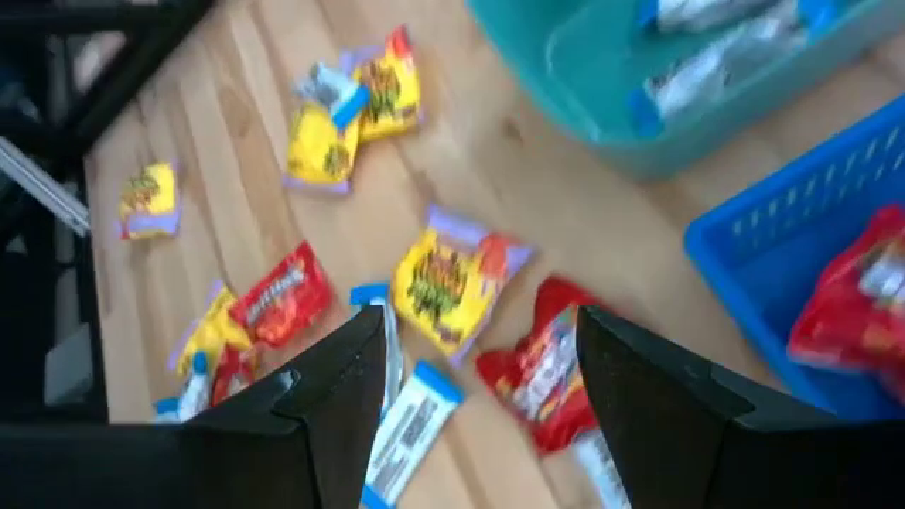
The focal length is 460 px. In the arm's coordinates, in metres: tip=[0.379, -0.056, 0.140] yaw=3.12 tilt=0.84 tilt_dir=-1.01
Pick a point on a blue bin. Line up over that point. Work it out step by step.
Blue bin: at (806, 242)
Where the gripper would land: (623, 367)
Error right in the image: about 0.081 m
Error up in the image: about 0.049 m
Image right, in the arm's axes = (cos(yaw), sin(yaw)) = (cos(3.12), sin(3.12)) = (-1.000, 0.022)
Image up, in the arm's axes = (-sin(yaw), cos(yaw)) = (-0.022, -1.000)
Move = error right * image right + error up * image up = 0.081 * (-1.000, 0.022) + 0.049 * (-0.022, -1.000) = (-0.082, -0.047) m
Target = tip + move = (0.379, -0.056) + (-0.082, -0.047) = (0.297, -0.103) m
Length of the move = sqrt((-0.082)^2 + (-0.047)^2) = 0.095 m
Lined up already (within 0.02 m)? 0.095 >= 0.02, so no
